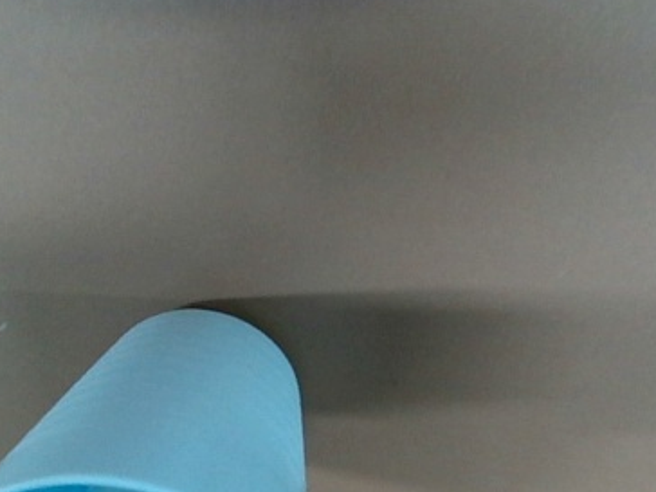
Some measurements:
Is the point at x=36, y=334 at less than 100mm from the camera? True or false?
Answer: false
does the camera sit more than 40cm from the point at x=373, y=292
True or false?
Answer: false
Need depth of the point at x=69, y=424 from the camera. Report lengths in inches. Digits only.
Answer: 5.7
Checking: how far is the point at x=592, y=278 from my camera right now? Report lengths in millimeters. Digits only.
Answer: 174
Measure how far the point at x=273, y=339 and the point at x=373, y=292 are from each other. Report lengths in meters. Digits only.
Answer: 0.034
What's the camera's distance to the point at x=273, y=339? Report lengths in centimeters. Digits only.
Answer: 20.2
